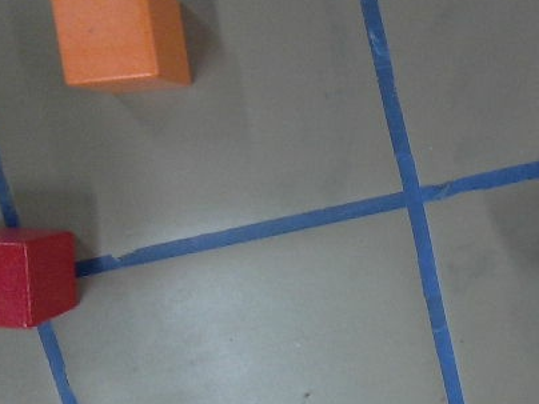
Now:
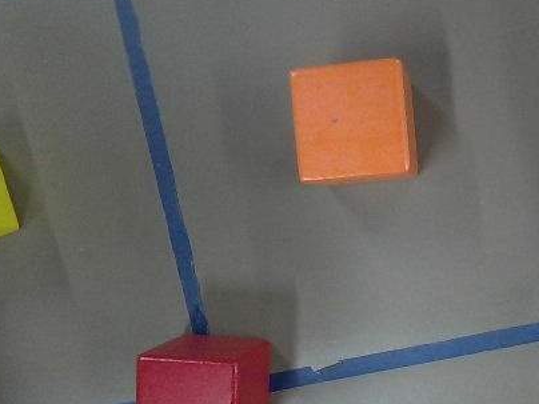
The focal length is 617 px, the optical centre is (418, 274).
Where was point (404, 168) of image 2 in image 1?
[154, 72]
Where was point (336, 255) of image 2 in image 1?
[126, 156]
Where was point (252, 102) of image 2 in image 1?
[43, 19]
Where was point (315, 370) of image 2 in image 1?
[115, 257]
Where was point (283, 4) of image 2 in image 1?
out of view
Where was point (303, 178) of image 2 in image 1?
[68, 81]
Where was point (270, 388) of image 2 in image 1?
[76, 273]
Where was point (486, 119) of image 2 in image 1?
[247, 35]
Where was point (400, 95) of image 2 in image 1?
[145, 9]
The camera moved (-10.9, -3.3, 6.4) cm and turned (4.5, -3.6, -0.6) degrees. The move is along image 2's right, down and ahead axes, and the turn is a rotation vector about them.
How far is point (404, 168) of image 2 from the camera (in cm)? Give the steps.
In image 1: (154, 72)
Lens distortion: small
With the camera's turn undone = (154, 72) rotated by (-4.5, 3.6, 0.6) degrees = (206, 126)
Parallax in x = 206 − 404 = -198 px
Pixels from centre = 206 − 418 = -212 px
Depth = (focal length × move right − pixels from centre × move ahead) / parallax = (617 × (-10.9) − (-212) × 6.4) / (-198) = (-6725.3 − (-1356.8)) / (-198) = -5368.5 / (-198) = 27.1 cm
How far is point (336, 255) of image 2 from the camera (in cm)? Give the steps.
In image 1: (126, 156)
Lens distortion: small
With the camera's turn undone = (126, 156) rotated by (-4.5, 3.6, 0.6) degrees = (176, 205)
Parallax in x = 176 − 336 = -160 px
Pixels from centre = 176 − 418 = -242 px
Depth = (focal length × move right − pixels from centre × move ahead) / parallax = (617 × (-10.9) − (-242) × 6.4) / (-160) = (-6725.3 − (-1548.8)) / (-160) = -5176.5 / (-160) = 32.4 cm
